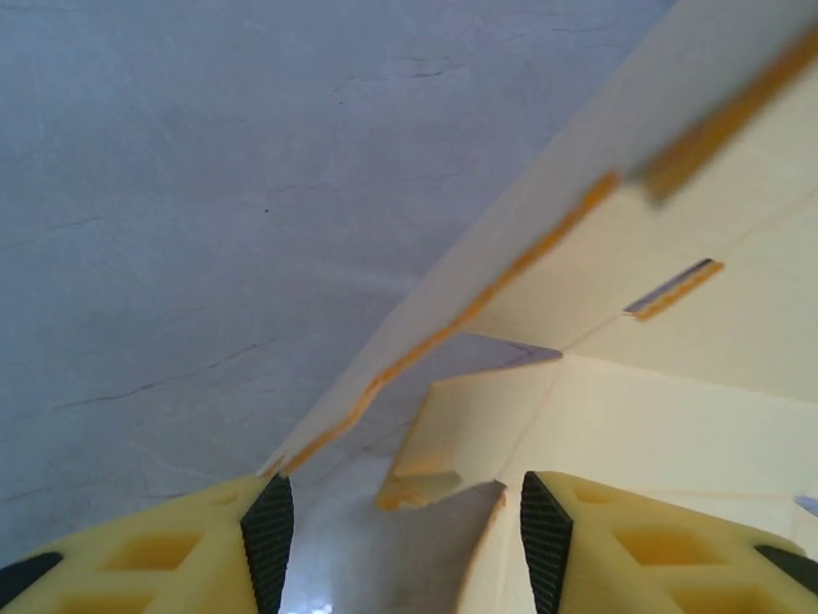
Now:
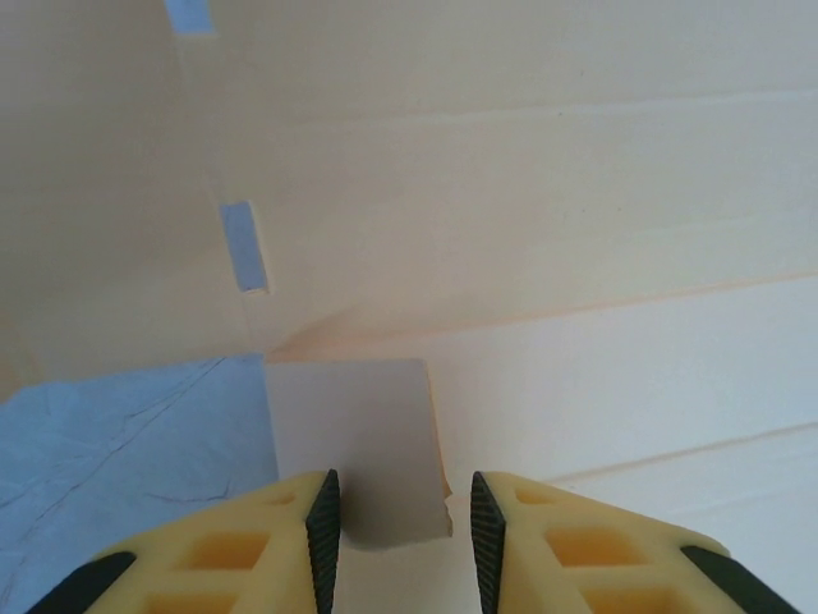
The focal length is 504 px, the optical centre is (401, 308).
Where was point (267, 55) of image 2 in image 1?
[568, 133]
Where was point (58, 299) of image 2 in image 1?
[386, 280]
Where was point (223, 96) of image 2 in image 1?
[534, 153]
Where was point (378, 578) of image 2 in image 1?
hidden
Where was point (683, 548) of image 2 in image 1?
on the gripper
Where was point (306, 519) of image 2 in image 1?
on the gripper
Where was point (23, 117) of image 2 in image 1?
[393, 106]
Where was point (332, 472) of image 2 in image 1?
on the gripper
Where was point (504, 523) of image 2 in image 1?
on the gripper
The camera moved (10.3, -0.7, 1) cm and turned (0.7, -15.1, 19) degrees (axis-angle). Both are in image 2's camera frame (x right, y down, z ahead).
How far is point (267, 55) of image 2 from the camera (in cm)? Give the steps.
Same point in image 1: (568, 133)
Lens distortion: small
Corrected for the turn = (568, 133) rotated by (-0.7, 15.1, -19) degrees = (652, 47)
Disparity in x = 652 - 267 = 385 px
Pixels from centre = 652 - 401 = 251 px
Depth = (focal length × move right - pixels from centre × move ahead) / disparity = (504 × 10.3 - 251 × 1) / 385 = (5191.2 - 251) / 385 = 4940.2 / 385 = 12.8 cm
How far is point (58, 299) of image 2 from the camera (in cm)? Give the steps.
Same point in image 1: (386, 280)
Lens distortion: small
Corrected for the turn = (386, 280) rotated by (-0.7, 15.1, -19) degrees = (511, 270)
Disparity in x = 511 - 58 = 453 px
Pixels from centre = 511 - 401 = 110 px
Depth = (focal length × move right - pixels from centre × move ahead) / disparity = (504 × 10.3 - 110 × 1) / 453 = (5191.2 - 110) / 453 = 5081.2 / 453 = 11.2 cm
